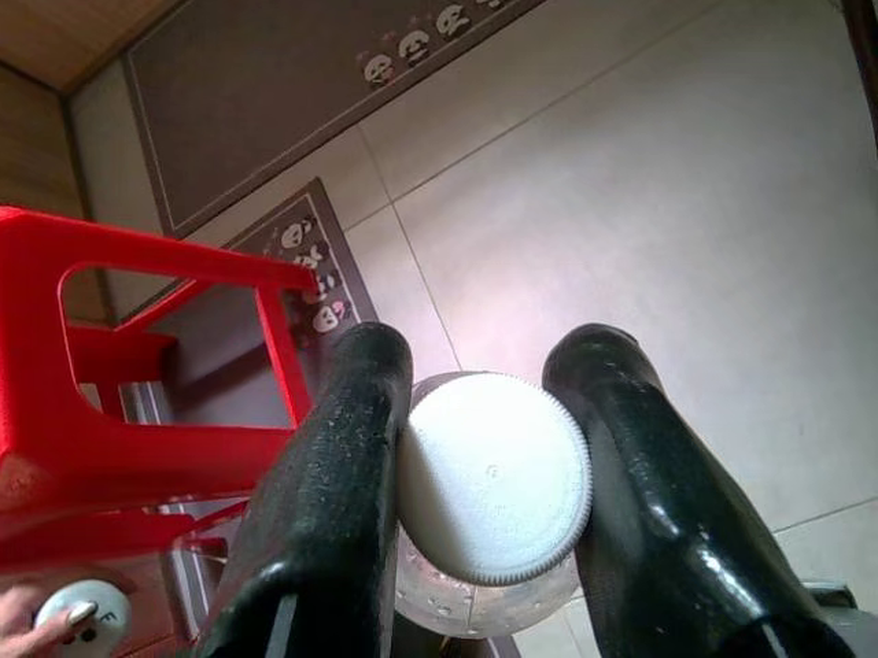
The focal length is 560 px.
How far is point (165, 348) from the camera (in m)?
0.98
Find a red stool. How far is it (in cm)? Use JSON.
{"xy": [80, 469], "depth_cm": 46.6}
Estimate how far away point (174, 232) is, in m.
1.03
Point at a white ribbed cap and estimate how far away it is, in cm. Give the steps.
Location: (491, 466)
Opposite edges: (494, 374), (494, 584)
Apparent span = 584 - 374 = 210 px
True span: about 2.7 cm
Distance from the camera = focal length * true span / apparent span = 560 * 2.7 / 210 = 7.2 cm
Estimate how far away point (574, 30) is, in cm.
78.0
